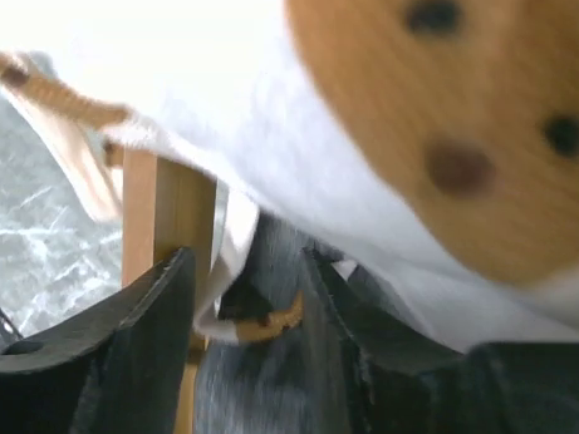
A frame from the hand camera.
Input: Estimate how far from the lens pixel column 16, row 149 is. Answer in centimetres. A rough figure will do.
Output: Approx. 24 centimetres.
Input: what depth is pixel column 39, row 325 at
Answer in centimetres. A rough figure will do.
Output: Approx. 27 centimetres.
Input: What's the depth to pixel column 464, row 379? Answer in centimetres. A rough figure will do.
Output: Approx. 4 centimetres.
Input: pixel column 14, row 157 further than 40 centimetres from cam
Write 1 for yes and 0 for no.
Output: 0
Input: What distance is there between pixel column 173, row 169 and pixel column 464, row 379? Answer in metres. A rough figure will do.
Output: Approx. 0.10 metres.
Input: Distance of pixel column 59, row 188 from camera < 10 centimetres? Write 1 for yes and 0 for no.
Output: 0
